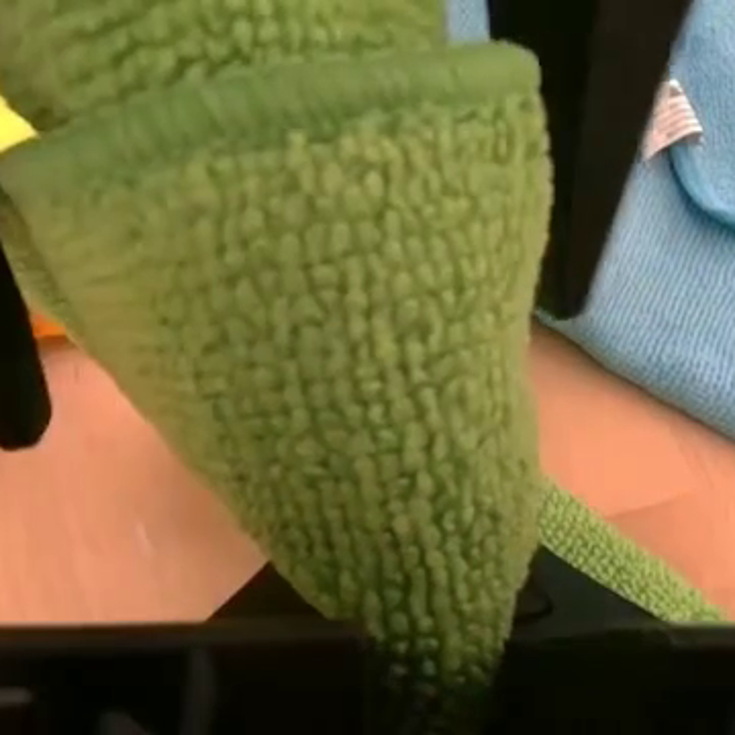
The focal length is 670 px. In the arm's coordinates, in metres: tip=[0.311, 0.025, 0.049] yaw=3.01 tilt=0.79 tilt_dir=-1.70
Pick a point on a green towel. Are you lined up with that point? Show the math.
Green towel: pixel (393, 552)
Spot straight below the gripper: (409, 484)
Error right in the image ≈ -0.006 m
Error up in the image ≈ -0.019 m
Image right, in the arm's axes = (cos(yaw), sin(yaw)) = (cos(3.01), sin(3.01)) = (-0.991, 0.131)
Image up, in the arm's axes = (-sin(yaw), cos(yaw)) = (-0.131, -0.991)
Move = error right × image right + error up × image up = -0.006 × (-0.991, 0.131) + (-0.019) × (-0.131, -0.991) = (0.008, 0.018) m
Target = tip + move = (0.311, 0.025) + (0.008, 0.018) = (0.319, 0.043) m
Distance to move = √(0.008² + 0.018²) = 0.01970 m
Lined up (within 0.02 m)? 0.01970 < 0.02, so yes
